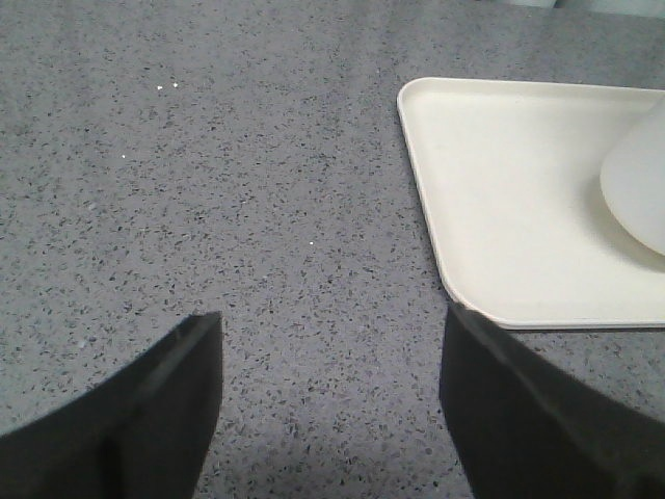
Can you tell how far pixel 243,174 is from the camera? The depth is 32.8 cm.
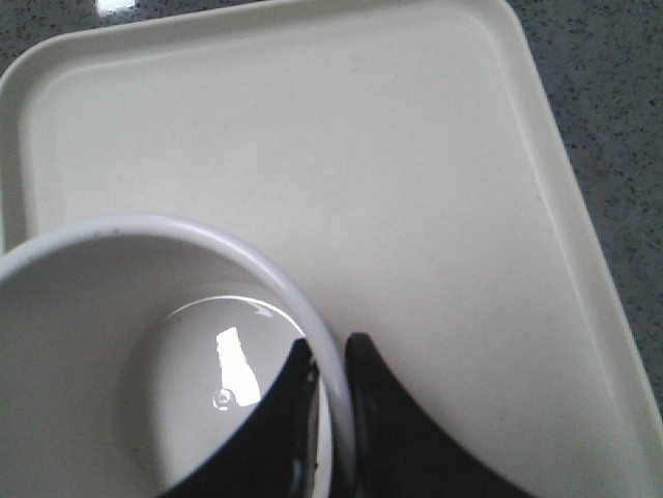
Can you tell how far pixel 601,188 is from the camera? The depth is 21.6 cm.
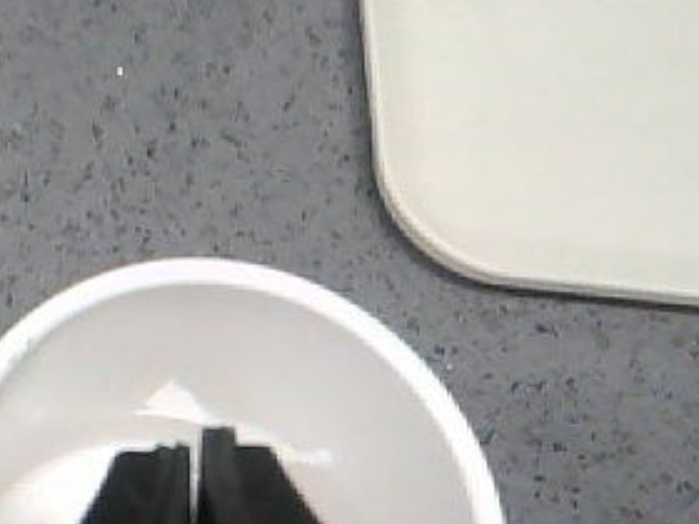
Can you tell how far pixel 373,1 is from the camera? The depth is 36.2 cm.
